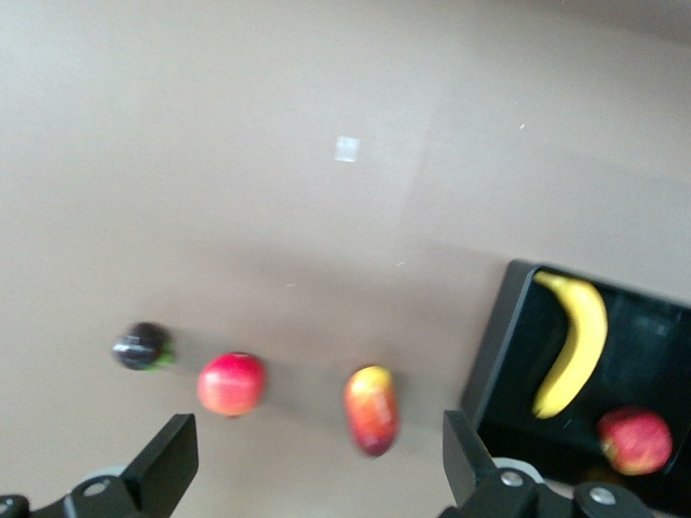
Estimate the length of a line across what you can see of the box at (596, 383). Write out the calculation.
True span ≈ 25.0 cm
Edge pixels: (568, 482), (624, 288)
Span in the image = √((624 - 568)² + (482 - 288)²) = 202 px
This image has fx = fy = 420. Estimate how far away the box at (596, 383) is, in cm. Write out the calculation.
Distance = focal length · true span / span in the image = 420 · 25.0 / 202 = 52.0 cm
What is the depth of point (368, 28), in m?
0.500
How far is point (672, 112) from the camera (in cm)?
49.3
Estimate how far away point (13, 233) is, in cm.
57.0
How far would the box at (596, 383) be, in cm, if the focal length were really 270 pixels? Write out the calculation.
Distance = focal length · true span / span in the image = 270 · 25.0 / 202 = 33.4 cm
